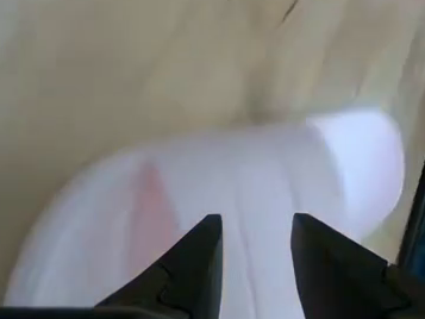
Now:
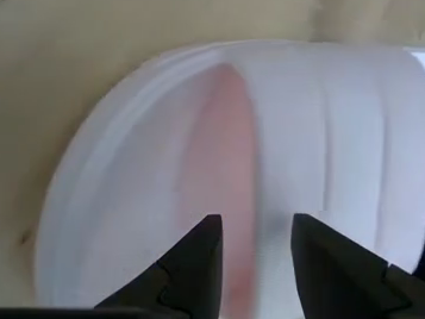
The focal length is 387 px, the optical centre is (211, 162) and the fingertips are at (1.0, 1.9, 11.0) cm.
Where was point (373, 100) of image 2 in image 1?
[274, 181]
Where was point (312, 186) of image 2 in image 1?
[236, 257]
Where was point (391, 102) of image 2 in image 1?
[295, 179]
